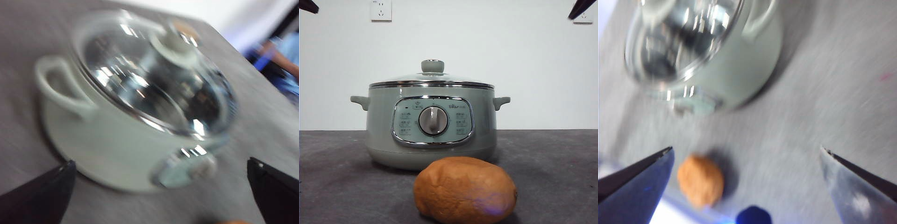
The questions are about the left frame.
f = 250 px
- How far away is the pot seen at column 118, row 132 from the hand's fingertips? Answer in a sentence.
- That's about 0.127 metres.
